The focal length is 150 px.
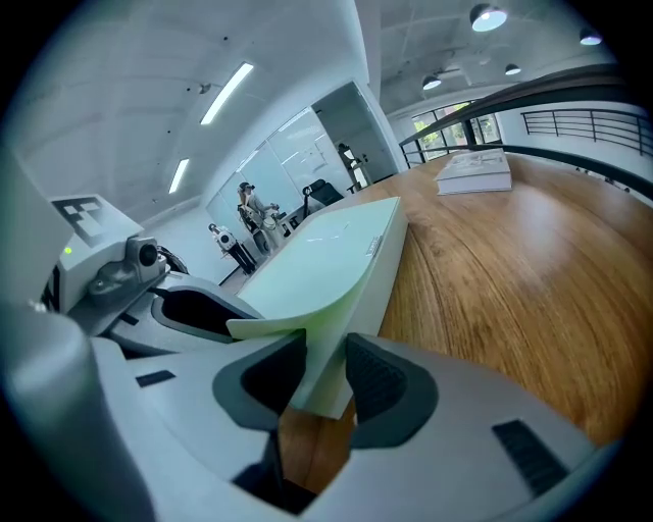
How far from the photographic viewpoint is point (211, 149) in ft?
9.304

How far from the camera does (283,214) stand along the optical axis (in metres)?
2.942

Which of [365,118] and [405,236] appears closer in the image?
[405,236]

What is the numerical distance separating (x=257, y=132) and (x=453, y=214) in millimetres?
3823

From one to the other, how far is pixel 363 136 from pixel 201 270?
6777mm

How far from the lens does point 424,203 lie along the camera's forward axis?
0.318 m

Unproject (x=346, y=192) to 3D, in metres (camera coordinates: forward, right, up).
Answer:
(2.908, 0.375, 1.277)

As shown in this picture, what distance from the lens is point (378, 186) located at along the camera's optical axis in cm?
71.5

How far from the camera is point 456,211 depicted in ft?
0.754

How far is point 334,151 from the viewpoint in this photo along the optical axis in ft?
8.237

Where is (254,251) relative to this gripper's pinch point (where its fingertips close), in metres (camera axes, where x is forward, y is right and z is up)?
(4.304, -2.232, 0.194)

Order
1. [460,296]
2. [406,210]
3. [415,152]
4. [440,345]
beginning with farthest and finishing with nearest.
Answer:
[415,152] → [406,210] → [460,296] → [440,345]

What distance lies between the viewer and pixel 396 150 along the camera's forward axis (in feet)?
7.269

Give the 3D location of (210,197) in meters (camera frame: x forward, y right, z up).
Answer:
(3.699, -3.452, 1.734)

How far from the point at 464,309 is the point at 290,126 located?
11.532 ft

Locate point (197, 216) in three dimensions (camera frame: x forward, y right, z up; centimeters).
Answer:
(383.1, -405.5, 122.5)

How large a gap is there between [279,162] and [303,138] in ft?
2.388

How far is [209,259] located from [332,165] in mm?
4397

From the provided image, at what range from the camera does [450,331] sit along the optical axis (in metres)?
0.106

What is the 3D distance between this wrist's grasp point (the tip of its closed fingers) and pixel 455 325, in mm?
123

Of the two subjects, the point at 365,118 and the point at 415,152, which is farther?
the point at 365,118

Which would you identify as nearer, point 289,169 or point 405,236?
point 405,236

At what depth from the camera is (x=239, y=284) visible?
11.034ft

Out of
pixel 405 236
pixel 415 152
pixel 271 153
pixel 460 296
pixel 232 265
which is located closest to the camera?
pixel 460 296

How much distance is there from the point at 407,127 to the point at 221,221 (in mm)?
6761

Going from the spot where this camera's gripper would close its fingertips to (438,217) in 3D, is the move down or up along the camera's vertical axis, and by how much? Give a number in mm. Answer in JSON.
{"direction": "up", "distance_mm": 126}

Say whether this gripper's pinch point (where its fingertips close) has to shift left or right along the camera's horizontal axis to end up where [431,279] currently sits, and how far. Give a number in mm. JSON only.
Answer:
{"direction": "right", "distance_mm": 132}
